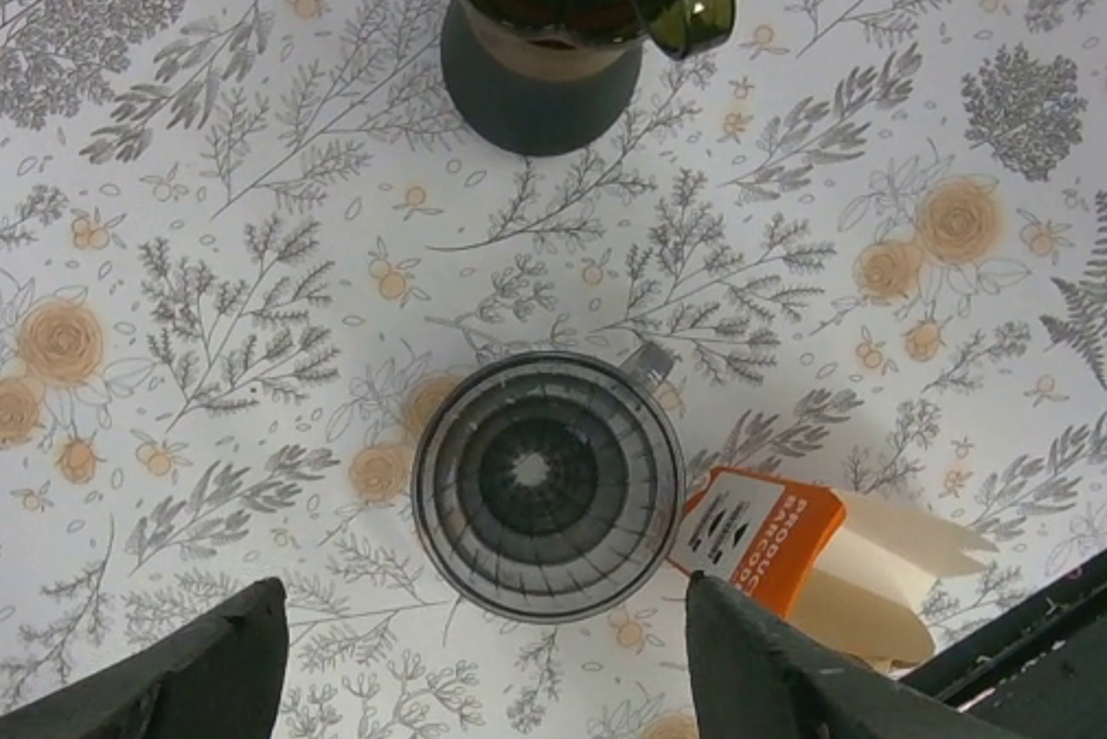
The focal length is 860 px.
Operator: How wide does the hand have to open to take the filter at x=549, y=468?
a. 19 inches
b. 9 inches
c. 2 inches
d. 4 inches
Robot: d.
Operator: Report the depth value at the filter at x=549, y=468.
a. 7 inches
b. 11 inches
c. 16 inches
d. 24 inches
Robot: c.
